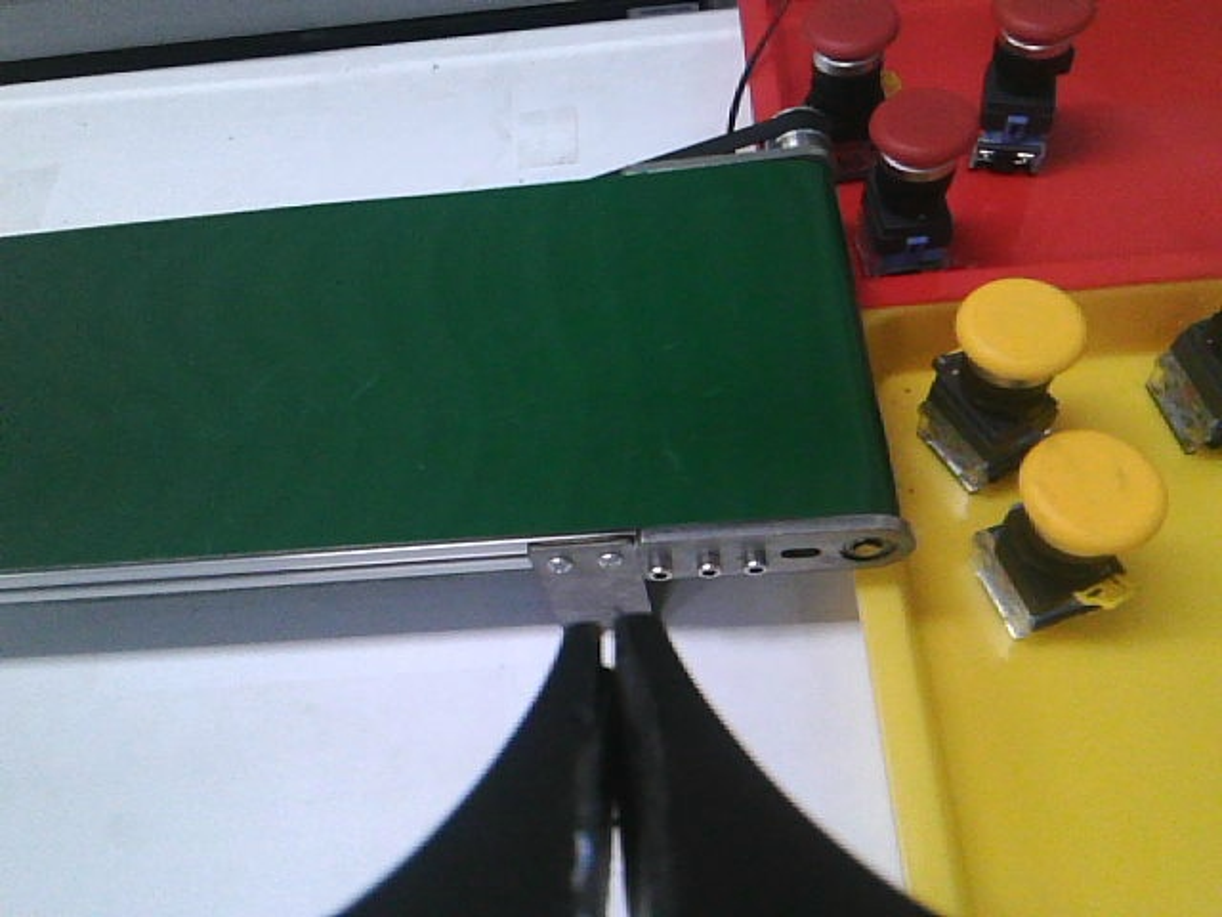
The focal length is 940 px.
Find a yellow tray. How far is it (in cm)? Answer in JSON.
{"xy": [1054, 755], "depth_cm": 29.9}
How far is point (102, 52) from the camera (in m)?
0.55
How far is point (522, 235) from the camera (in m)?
0.35
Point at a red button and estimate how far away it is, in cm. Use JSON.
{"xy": [846, 29], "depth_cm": 37.2}
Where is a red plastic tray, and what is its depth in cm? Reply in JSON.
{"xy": [1121, 209], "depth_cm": 40.6}
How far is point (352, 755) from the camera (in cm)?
32.8
